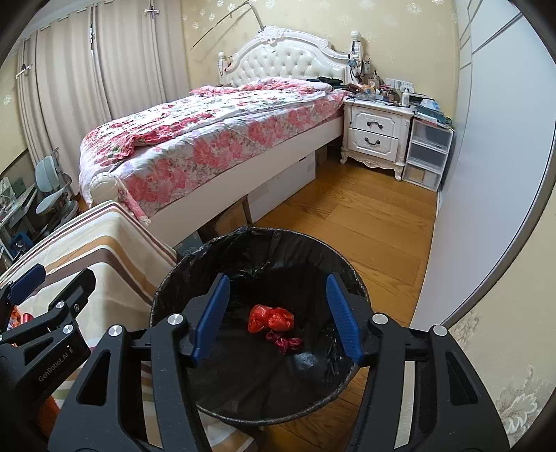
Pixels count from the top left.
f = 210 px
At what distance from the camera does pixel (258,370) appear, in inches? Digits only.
10.0

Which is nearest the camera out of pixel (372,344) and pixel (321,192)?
pixel (372,344)

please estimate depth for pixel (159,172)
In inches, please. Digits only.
24.0

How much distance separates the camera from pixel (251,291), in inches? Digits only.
13.2

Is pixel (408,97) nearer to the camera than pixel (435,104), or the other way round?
pixel (435,104)

